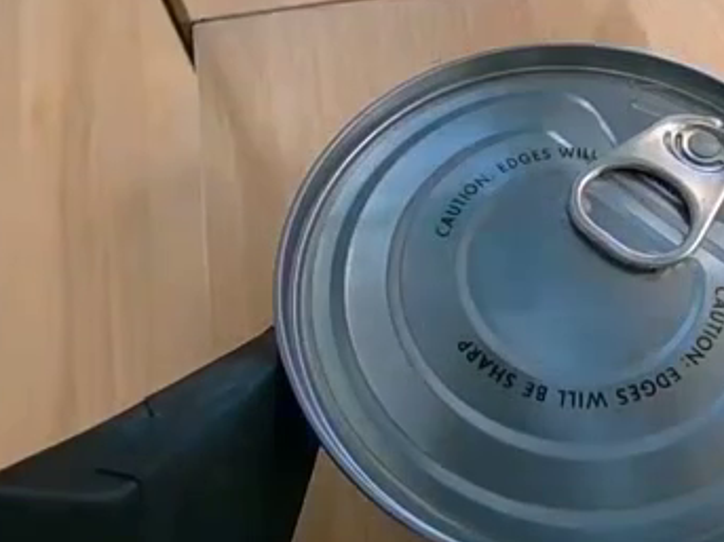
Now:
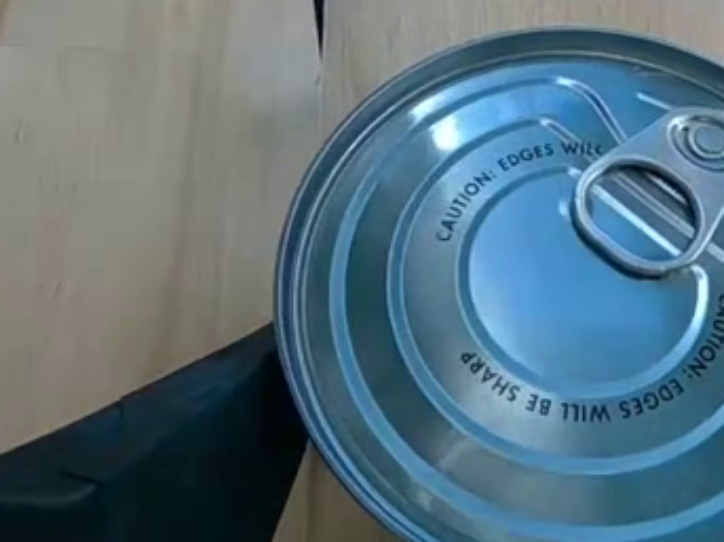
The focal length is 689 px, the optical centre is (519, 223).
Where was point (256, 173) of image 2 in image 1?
[137, 260]
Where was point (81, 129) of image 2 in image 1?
out of view
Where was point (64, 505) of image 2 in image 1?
on the gripper
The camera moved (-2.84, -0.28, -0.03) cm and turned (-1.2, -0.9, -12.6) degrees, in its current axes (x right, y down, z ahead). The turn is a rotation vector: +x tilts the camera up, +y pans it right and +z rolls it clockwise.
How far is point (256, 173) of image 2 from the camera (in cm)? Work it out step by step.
Same point in image 1: (137, 260)
Lens distortion: small
Without the rotation = (137, 260) rotated by (1.2, 0.9, 12.6) degrees = (154, 163)
Shift in x = 154 - 256 = -102 px
Pixels from centre = 154 - 519 = -365 px
Depth = (focal length * move right - pixels from centre * move ahead) / shift = (689 * (-2.84) - (-365) * (-0.03)) / (-102) = (-1956.76 - 10.95) / (-102) = -1967.71 / (-102) = 19.3 cm
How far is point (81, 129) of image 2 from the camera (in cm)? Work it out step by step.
Same point in image 1: out of view, so can't triangulate
Depth by eye: about 18.3 cm
